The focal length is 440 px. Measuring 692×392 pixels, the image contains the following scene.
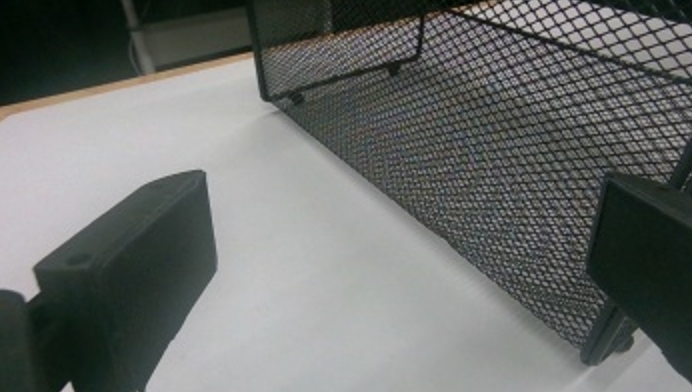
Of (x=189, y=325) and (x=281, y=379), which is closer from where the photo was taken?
(x=281, y=379)

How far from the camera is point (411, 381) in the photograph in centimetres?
17.3

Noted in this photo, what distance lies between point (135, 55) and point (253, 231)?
161.6cm

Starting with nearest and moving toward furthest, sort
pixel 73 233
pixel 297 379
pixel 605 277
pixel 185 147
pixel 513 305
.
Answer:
pixel 605 277 → pixel 297 379 → pixel 513 305 → pixel 73 233 → pixel 185 147

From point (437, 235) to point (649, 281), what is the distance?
166 millimetres

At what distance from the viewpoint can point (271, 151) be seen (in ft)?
1.08

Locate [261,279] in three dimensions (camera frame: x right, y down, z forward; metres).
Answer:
(-0.043, 0.042, 0.222)

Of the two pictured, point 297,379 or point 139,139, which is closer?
point 297,379

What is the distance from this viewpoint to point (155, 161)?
32.1 cm

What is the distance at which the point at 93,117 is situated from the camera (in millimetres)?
384

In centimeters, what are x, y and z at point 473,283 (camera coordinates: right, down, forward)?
(6.4, 4.4, 21.3)

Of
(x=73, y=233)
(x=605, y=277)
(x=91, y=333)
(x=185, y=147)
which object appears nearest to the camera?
(x=91, y=333)

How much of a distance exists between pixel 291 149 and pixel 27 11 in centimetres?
171.6

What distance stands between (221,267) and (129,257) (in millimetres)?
167

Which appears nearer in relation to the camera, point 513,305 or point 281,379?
point 281,379

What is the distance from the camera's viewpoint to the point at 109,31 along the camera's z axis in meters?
1.58

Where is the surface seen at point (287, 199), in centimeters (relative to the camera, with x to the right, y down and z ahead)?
(-3.7, 0.2, 27.8)

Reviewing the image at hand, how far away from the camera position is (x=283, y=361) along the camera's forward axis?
183 millimetres

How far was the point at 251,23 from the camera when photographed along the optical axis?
0.35 m

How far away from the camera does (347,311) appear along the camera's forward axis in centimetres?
20.3

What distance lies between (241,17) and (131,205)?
1890mm

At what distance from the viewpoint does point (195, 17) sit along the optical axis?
5.513 feet
